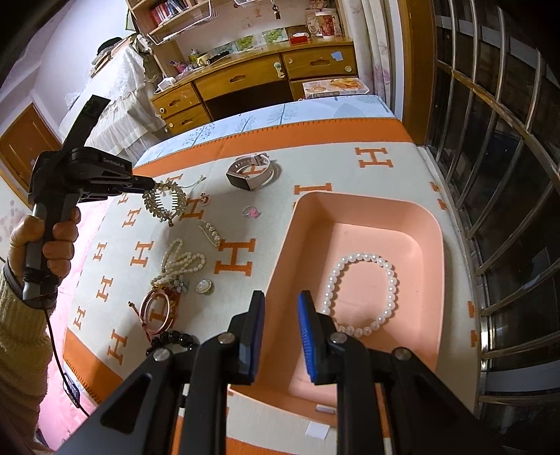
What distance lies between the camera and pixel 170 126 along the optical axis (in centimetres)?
111.9

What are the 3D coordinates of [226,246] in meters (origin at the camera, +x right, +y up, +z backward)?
(-0.063, -0.007, -0.244)

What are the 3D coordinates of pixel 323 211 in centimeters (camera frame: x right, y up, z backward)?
(4.2, 2.9, -20.7)

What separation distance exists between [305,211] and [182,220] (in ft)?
0.637

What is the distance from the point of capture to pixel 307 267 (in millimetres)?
198

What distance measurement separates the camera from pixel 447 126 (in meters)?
0.492

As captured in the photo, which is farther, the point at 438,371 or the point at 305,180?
the point at 305,180

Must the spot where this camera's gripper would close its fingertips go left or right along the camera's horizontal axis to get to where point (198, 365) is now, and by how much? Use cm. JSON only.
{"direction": "left", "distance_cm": 3.0}

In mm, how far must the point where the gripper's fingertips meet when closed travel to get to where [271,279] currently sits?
29

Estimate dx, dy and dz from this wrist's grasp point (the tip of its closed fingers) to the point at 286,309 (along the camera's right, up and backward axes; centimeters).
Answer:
(0.4, -2.4, -5.3)

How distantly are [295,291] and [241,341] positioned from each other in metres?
0.115

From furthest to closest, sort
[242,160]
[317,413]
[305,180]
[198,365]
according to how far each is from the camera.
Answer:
[242,160]
[305,180]
[317,413]
[198,365]

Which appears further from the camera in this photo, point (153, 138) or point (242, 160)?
point (153, 138)

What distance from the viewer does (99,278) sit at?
29.3 cm

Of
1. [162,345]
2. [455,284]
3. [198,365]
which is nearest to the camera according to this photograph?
[198,365]

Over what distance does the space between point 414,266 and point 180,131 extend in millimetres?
1455

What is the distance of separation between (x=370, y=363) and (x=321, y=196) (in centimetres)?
15.4

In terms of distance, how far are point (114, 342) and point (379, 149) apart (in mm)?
475

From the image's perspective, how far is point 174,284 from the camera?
0.764 feet

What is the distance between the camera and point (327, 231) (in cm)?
21.5

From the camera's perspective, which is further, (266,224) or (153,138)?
(153,138)

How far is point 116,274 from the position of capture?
28.1 cm

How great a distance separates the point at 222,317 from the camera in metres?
0.200

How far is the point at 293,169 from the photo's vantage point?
0.927 feet

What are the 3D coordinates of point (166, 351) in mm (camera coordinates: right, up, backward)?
(-44, -43, -67)

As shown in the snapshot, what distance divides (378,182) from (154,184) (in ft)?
0.993

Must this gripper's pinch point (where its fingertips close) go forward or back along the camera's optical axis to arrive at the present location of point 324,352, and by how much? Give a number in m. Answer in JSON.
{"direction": "back", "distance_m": 0.056}
